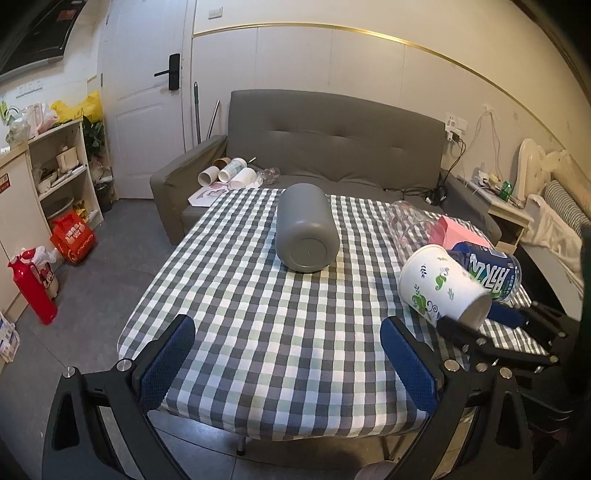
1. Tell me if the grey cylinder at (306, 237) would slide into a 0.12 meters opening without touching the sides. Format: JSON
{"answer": true}
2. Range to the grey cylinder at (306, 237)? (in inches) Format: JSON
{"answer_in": 8.8}
